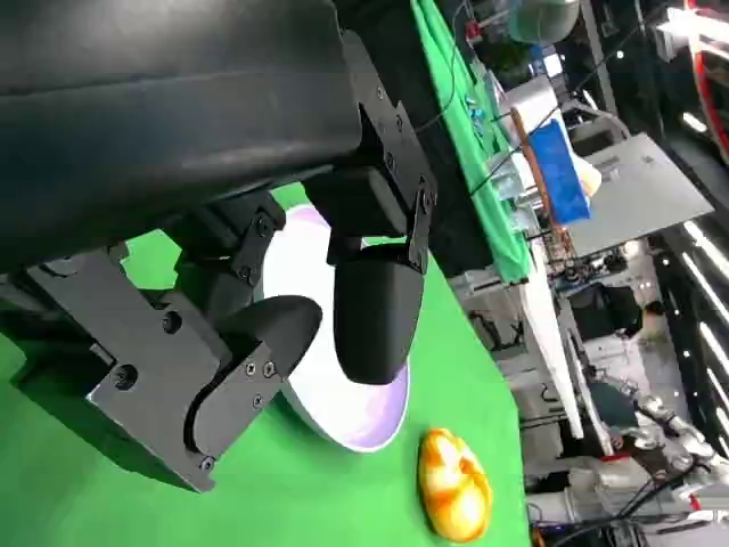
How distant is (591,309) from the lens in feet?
10.06

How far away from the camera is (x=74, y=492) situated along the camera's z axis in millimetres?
171

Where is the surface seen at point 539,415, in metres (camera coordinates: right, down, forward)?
(1.141, 0.953, 3.024)

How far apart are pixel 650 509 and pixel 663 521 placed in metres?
0.05

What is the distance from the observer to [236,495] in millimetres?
237

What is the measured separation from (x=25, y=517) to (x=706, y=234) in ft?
18.36

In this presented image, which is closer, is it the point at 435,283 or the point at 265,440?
the point at 265,440

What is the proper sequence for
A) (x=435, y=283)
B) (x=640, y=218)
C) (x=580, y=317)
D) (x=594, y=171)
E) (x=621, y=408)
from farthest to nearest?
(x=580, y=317) → (x=621, y=408) → (x=640, y=218) → (x=594, y=171) → (x=435, y=283)

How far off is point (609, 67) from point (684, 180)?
4.23 meters

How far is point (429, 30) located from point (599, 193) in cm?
85.9

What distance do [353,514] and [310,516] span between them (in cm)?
5.2

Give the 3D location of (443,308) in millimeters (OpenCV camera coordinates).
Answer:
(113, 51, 698)

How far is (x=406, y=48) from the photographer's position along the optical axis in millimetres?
864

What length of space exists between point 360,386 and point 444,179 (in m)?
0.70

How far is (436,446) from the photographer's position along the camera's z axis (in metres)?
0.44

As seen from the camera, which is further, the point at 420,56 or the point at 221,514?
the point at 420,56

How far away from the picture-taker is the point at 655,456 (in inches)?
82.32

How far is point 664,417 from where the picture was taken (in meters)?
2.09

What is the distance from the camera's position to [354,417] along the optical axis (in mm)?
355

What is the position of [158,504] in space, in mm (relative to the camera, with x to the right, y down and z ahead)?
(-95, 103, 199)

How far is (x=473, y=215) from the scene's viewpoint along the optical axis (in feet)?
3.35

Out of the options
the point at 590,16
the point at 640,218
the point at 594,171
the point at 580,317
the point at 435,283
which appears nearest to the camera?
the point at 435,283

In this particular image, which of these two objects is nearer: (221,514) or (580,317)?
(221,514)
